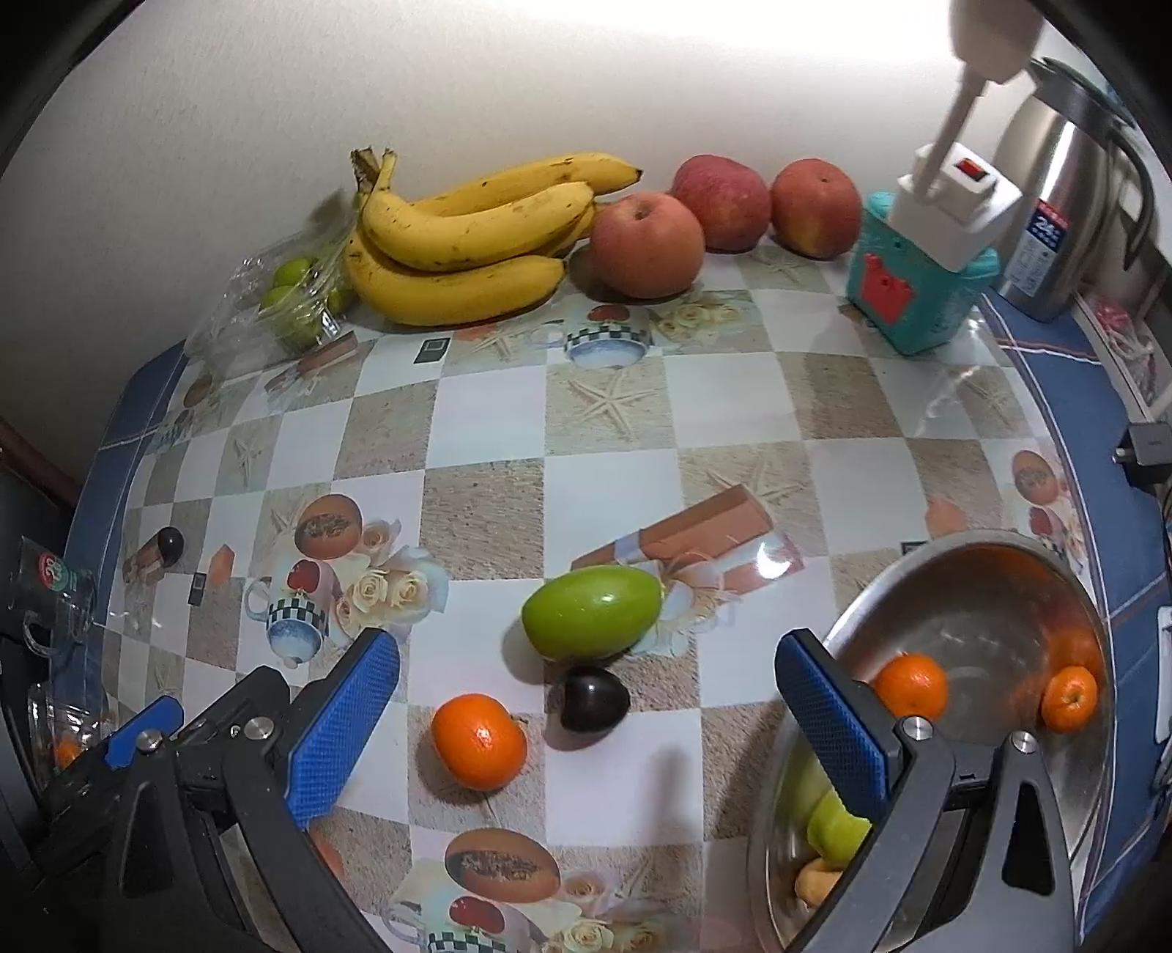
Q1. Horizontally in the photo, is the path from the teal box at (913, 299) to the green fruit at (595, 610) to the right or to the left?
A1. left

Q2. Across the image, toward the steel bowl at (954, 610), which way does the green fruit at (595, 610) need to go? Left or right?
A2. right

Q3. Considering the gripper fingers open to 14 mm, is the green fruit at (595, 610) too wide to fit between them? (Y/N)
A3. Y

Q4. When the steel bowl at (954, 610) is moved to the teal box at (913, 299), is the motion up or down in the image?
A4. up

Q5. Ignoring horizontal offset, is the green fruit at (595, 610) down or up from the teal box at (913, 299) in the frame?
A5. down

